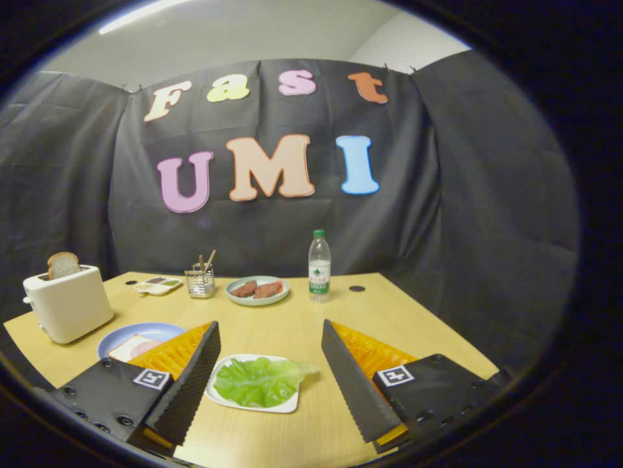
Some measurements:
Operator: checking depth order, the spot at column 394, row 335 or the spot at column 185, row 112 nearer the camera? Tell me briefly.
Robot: The spot at column 394, row 335 is in front.
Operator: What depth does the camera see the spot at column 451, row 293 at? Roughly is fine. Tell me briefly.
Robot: Close to 85 cm.
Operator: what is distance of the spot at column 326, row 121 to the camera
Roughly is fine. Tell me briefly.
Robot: 87 cm.
